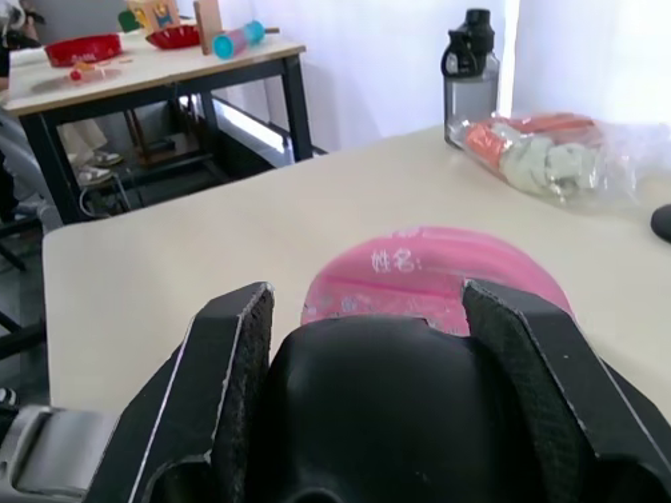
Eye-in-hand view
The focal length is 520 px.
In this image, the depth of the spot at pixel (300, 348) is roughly 8 centimetres.
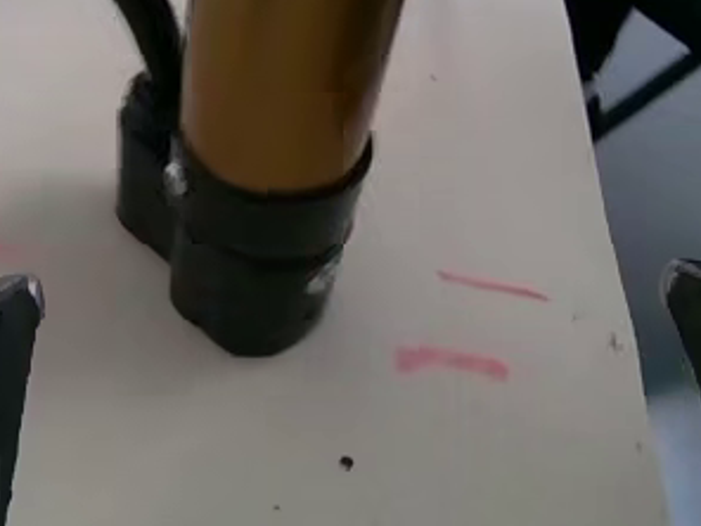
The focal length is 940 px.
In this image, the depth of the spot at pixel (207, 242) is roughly 14 centimetres.
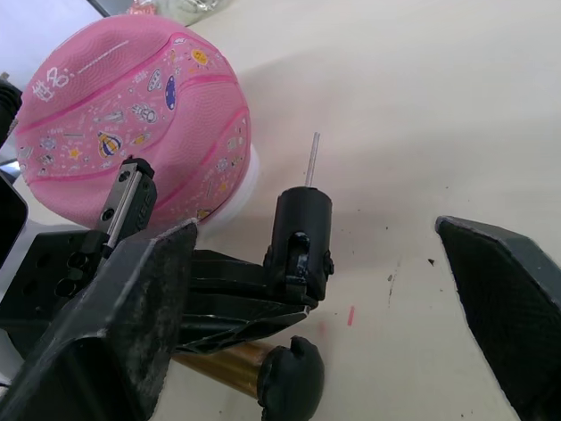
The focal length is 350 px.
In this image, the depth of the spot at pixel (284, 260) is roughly 12 centimetres.
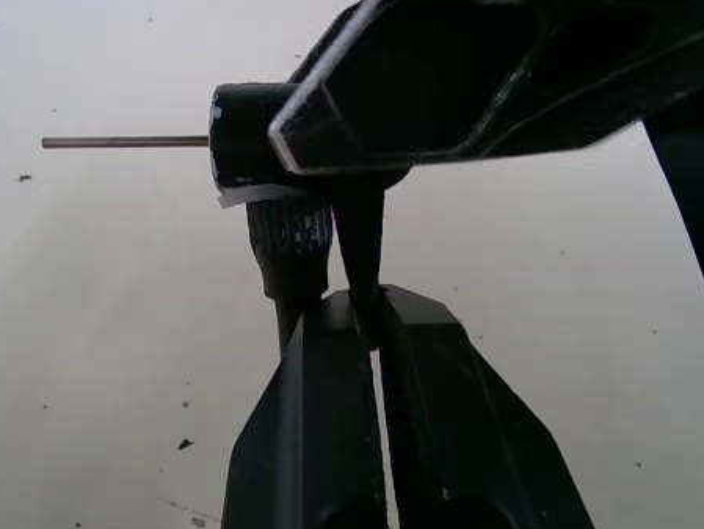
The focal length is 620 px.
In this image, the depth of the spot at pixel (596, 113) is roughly 7 centimetres.
